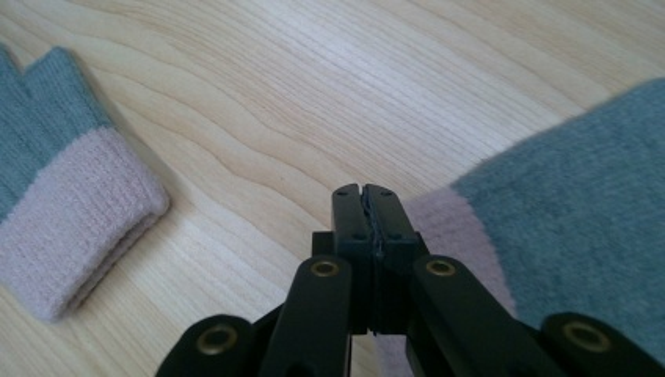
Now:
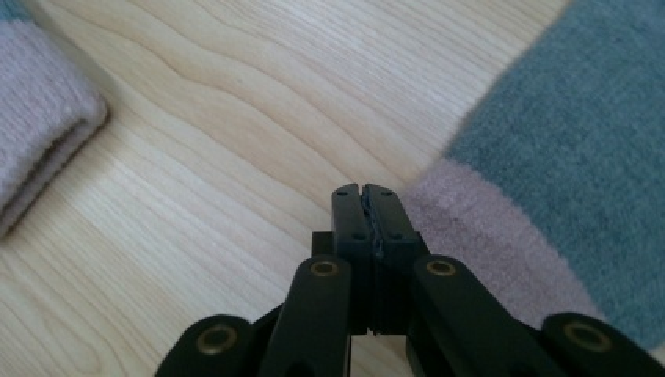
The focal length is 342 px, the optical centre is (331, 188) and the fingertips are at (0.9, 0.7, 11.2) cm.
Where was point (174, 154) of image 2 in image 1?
[225, 242]
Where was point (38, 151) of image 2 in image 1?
[114, 241]
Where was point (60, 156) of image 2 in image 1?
[128, 241]
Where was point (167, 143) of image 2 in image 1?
[218, 232]
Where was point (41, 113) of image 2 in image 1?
[119, 210]
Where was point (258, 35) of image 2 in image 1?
[298, 139]
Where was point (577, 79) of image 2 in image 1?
[581, 165]
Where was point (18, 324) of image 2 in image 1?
out of view
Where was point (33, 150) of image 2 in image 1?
[111, 240]
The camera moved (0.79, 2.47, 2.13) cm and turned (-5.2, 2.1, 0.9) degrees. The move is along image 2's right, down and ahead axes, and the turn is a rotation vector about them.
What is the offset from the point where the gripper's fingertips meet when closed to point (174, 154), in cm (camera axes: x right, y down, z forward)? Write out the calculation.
Match in image 1: (225, 242)
Lens distortion: small
Without the rotation = (225, 242) rotated by (5.2, -2.1, -0.9) degrees = (213, 213)
Disparity in y = 213 − 154 = 59 px
Pixels from centre = 213 − 188 = 25 px
Depth = (focal length × move down − pixels from centre × move ahead) ÷ disparity = (342 × 2.47 − 25 × 2.13) ÷ 59 = (844.74 − 53.25) ÷ 59 = 791.49 ÷ 59 = 13.4 cm
Right of the camera = (x − centre x) × depth ÷ focal length = (174 − 331) × 13.4 ÷ 342 = -6.2 cm
Down from the camera = (y − centre y) × depth ÷ focal length = (154 − 188) × 13.4 ÷ 342 = -1.3 cm
From the fingertips = (right, down, depth) − fingertips = (-6.2, -1.3, 13.4) − (0.9, 0.7, 11.2) = (-7.1, -2.0, 2.2) cm
Is that point where the fingertips would close? no
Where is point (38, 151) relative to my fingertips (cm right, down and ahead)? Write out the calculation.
Match in image 1: (114, 241)
Lens distortion: small
Without the rotation = (114, 241) rotated by (5.2, -2.1, -0.9) degrees = (99, 214)
Disparity in y = 214 − 151 = 63 px
Pixels from centre = 214 − 188 = 26 px
Depth = (focal length × move down − pixels from centre × move ahead) ÷ disparity = (342 × 2.47 − 26 × 2.13) ÷ 63 = (844.74 − 55.38) ÷ 63 = 789.36 ÷ 63 = 12.5 cm
Right of the camera = (x − centre x) × depth ÷ focal length = (38 − 331) × 12.5 ÷ 342 = -10.7 cm
Down from the camera = (y − centre y) × depth ÷ focal length = (151 − 188) × 12.5 ÷ 342 = -1.4 cm
From the fingertips = (right, down, depth) − fingertips = (-10.7, -1.4, 12.5) − (0.9, 0.7, 11.2) = (-11.6, -2.1, 1.3) cm
Is that point where the fingertips would close? no
